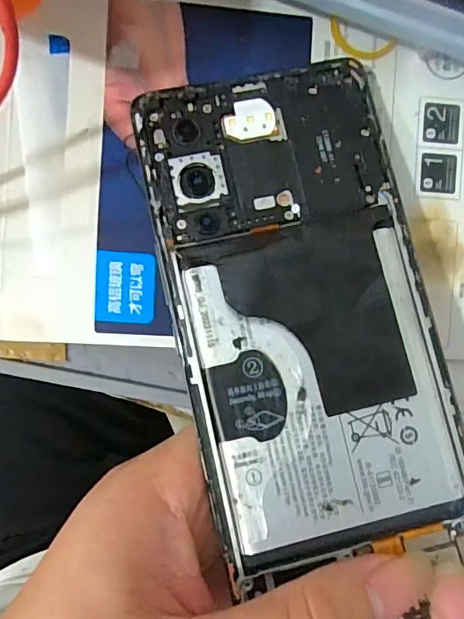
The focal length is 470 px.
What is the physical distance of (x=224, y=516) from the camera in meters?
0.12

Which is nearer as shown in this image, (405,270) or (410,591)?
(410,591)

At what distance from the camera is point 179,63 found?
0.15 metres

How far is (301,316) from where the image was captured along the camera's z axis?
132mm

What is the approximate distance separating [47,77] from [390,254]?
0.12 m

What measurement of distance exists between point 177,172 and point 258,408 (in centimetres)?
7.3

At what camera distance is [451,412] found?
12.8cm

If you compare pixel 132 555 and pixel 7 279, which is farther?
pixel 7 279

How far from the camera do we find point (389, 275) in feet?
0.44

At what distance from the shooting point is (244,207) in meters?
0.14

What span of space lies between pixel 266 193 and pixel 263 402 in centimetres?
6.1

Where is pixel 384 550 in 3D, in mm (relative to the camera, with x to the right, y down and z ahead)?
(41, 65, 120)

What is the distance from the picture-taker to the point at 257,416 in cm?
12.8

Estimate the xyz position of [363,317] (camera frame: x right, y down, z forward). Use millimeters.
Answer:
(38, 2, 132)

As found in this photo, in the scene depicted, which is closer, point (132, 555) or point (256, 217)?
point (132, 555)

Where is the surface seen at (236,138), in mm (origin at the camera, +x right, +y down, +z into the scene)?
(2, -51, 144)

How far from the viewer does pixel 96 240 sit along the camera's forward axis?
0.492 ft

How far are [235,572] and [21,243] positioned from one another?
116 mm

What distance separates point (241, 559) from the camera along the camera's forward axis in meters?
0.12

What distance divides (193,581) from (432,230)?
12.8 centimetres

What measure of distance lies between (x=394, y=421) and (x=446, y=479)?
0.84 inches
